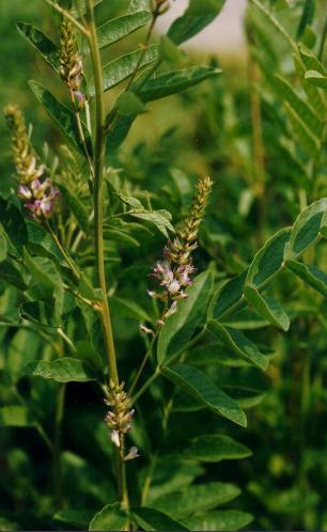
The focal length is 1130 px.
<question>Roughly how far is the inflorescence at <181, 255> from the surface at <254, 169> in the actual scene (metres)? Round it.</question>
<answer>0.27</answer>
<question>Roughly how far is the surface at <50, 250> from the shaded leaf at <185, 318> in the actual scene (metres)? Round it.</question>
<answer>0.08</answer>
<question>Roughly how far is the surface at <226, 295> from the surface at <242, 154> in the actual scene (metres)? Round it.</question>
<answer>0.26</answer>
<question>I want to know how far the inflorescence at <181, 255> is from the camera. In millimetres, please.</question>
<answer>489</answer>
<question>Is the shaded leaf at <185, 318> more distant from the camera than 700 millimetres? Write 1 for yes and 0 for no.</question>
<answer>0</answer>
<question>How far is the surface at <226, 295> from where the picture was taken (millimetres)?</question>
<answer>516</answer>
